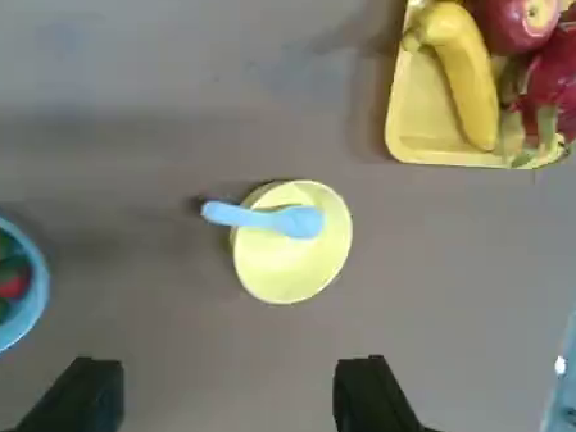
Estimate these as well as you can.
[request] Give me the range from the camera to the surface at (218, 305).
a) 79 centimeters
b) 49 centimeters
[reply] b
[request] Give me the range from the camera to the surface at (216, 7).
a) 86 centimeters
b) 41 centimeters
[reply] b
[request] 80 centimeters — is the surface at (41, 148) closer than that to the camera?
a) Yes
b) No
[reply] a
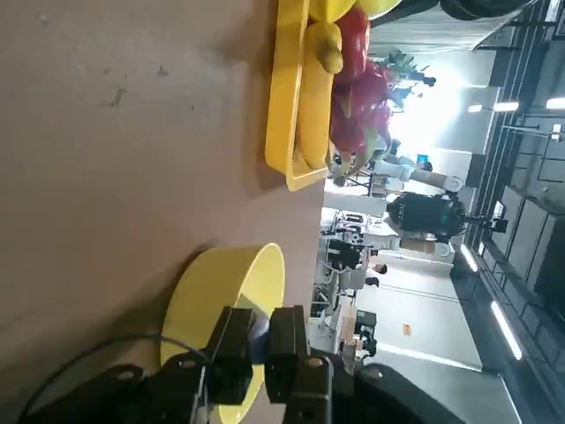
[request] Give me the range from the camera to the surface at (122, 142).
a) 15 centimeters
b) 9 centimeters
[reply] a
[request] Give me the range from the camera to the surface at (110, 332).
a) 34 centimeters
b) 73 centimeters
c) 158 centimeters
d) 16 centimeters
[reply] d
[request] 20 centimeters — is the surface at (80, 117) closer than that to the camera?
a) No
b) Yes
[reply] b
